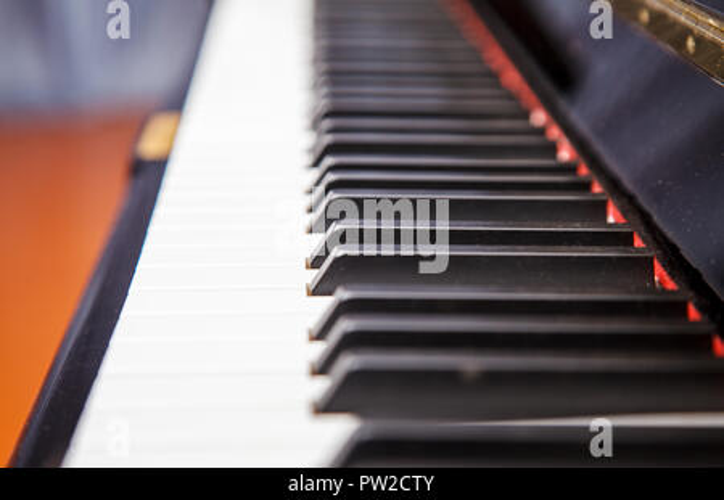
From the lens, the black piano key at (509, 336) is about 31.3 centimeters away.
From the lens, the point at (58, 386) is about 31.3 centimeters away.
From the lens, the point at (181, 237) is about 37.2 centimeters away.
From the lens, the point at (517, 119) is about 45.2 centimeters away.
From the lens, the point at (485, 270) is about 34.6 centimeters away.
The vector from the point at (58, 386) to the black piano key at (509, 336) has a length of 10.8 centimeters.
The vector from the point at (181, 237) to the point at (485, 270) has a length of 8.9 centimeters.
